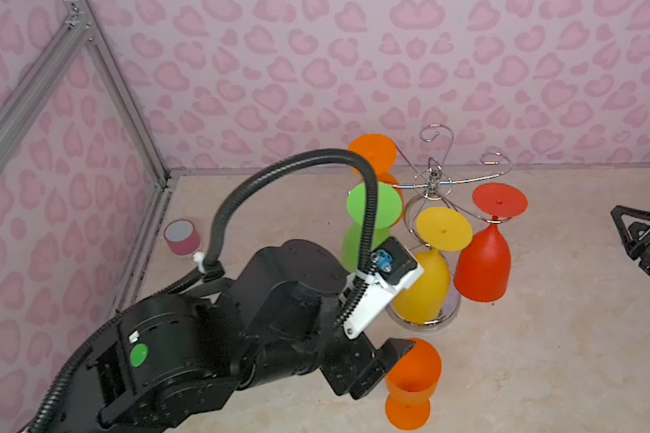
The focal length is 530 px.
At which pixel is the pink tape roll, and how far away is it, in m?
(182, 238), 1.043 m
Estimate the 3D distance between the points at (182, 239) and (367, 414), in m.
0.493
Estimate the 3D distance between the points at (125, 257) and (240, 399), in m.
0.447
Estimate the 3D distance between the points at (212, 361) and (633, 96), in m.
1.038
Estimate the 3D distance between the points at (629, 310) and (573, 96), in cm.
45.0
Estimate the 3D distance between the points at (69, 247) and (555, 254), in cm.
92.0
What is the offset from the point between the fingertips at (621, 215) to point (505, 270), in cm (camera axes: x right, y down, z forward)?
-13.8, 8.2, 8.0
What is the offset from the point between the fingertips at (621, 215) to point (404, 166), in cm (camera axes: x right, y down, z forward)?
-28.9, -7.4, 8.0
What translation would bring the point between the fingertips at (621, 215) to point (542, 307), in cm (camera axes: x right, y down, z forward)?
-2.0, 17.4, 29.2
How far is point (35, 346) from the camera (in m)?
0.844
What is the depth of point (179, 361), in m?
0.358
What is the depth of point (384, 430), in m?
0.861
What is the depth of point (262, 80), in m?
1.085
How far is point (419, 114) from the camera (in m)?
1.159
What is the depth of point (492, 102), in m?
1.129
